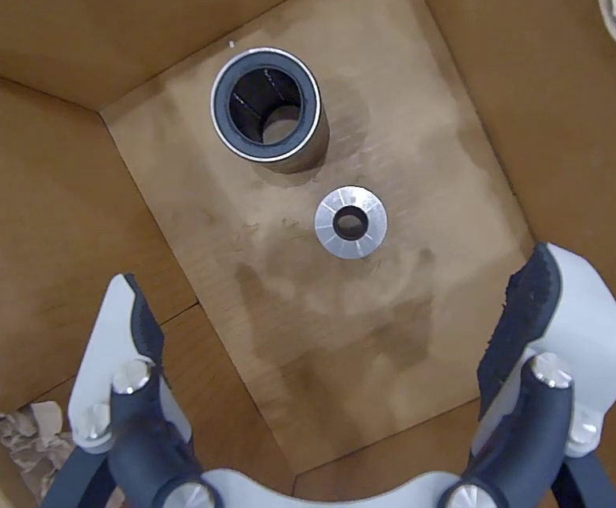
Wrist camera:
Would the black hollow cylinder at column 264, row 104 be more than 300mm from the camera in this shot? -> No.
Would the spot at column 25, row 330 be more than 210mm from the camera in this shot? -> No.
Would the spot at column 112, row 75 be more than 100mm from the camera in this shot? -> Yes.
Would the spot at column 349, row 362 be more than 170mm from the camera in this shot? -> Yes.
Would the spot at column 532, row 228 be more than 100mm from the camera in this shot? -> Yes.
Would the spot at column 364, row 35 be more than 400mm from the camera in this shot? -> No.
